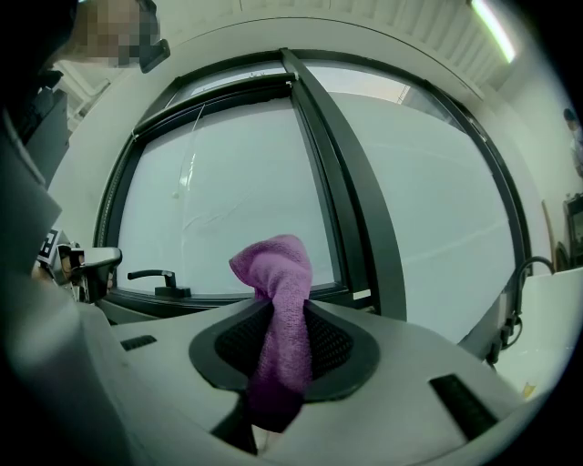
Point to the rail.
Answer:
(219, 298)

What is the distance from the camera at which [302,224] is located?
1.105 ft

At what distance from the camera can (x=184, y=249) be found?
329 millimetres

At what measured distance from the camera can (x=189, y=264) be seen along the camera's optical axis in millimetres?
320

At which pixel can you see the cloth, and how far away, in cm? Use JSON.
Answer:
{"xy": [281, 299], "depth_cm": 10.1}

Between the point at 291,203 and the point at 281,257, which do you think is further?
the point at 291,203

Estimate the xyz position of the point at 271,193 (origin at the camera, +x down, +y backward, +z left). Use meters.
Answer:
(-0.101, -0.357, 0.056)

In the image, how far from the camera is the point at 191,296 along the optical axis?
0.272 m

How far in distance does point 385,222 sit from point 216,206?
0.413m

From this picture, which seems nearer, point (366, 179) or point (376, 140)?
point (366, 179)

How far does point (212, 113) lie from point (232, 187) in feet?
1.470

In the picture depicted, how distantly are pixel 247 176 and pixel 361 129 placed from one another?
43.0 cm

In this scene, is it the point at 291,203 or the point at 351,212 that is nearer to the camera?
the point at 351,212

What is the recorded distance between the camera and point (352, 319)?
0.070 meters

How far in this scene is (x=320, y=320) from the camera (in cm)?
8.1

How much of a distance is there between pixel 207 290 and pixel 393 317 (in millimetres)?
419

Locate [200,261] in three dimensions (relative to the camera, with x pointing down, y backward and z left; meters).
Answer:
(0.081, -0.322, 0.242)

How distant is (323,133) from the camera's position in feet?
0.952

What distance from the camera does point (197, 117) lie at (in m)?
0.436
